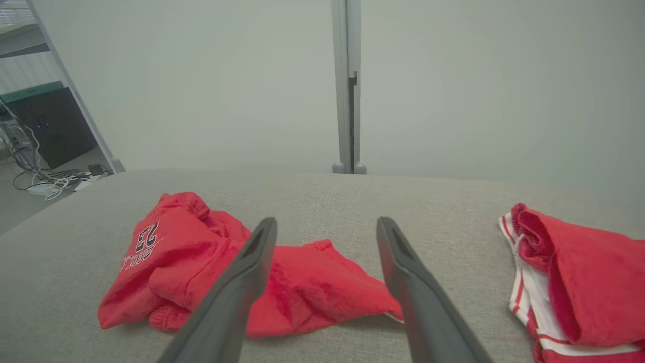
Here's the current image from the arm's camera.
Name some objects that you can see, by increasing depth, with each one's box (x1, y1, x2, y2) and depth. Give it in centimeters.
1. red and white garment: [499, 213, 645, 363]; 22.2 cm
2. red sweatshirt: [98, 192, 402, 336]; 23.5 cm
3. black power adapter: [88, 164, 110, 176]; 145.4 cm
4. black computer case: [7, 88, 97, 168]; 173.2 cm

